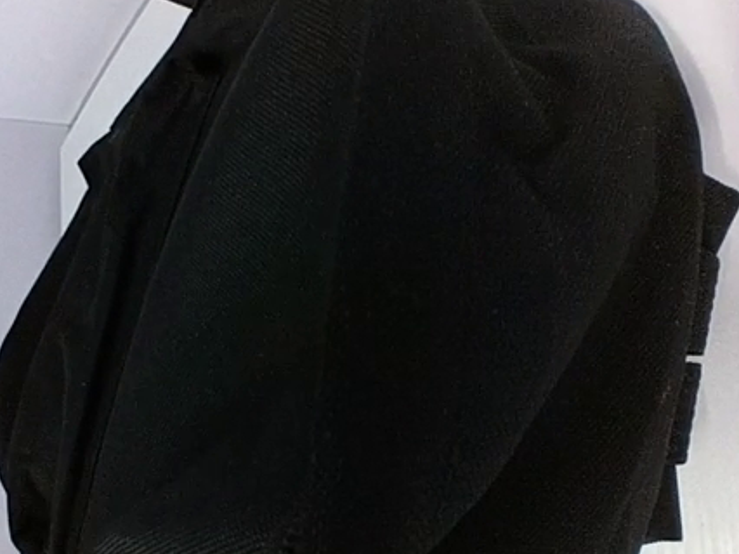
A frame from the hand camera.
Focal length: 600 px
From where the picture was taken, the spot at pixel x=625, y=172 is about 16.2 cm away.
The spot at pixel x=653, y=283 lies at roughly 16.1 cm from the camera.
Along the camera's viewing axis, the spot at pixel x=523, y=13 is 19.5 cm out.
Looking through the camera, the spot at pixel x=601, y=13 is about 18.5 cm away.
